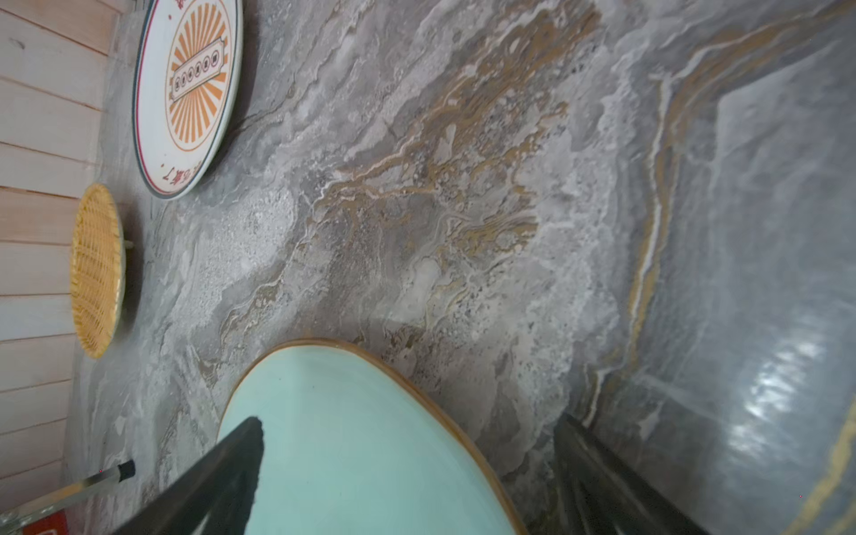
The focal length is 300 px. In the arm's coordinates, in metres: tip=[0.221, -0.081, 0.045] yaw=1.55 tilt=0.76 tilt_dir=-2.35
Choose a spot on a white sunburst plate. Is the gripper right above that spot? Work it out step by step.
White sunburst plate: pixel (188, 58)
Where the gripper would land: (451, 395)
Gap right in the image ~ -0.229 m
Gap up in the image ~ 0.213 m
Image right, in the arm's axes = (cos(yaw), sin(yaw)) = (cos(1.55), sin(1.55)) = (0.021, 1.000)
Image up, in the arm's axes = (-sin(yaw), cos(yaw)) = (-1.000, 0.021)
Move = gap right * image right + gap up * image up = -0.229 * (0.021, 1.000) + 0.213 * (-1.000, 0.021) = (-0.218, -0.225) m
New position = tip + move = (0.221, -0.081) + (-0.218, -0.225) = (0.003, -0.306) m
Distance to move = sqrt((-0.218)**2 + (-0.225)**2) = 0.313 m
Lined up (within 0.02 m)? 0.313 >= 0.02, so no
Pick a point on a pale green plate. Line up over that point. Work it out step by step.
Pale green plate: pixel (370, 463)
Where the gripper would land: (451, 395)
Gap right in the image ~ -0.034 m
Gap up in the image ~ -0.032 m
Image right, in the arm's axes = (cos(yaw), sin(yaw)) = (cos(1.55), sin(1.55)) = (0.021, 1.000)
Image up, in the arm's axes = (-sin(yaw), cos(yaw)) = (-1.000, 0.021)
Move = gap right * image right + gap up * image up = -0.034 * (0.021, 1.000) + (-0.032) * (-1.000, 0.021) = (0.031, -0.035) m
New position = tip + move = (0.221, -0.081) + (0.031, -0.035) = (0.252, -0.116) m
Distance to move = sqrt(0.031**2 + (-0.035)**2) = 0.047 m
Lined up already (within 0.02 m)? 0.047 >= 0.02, so no
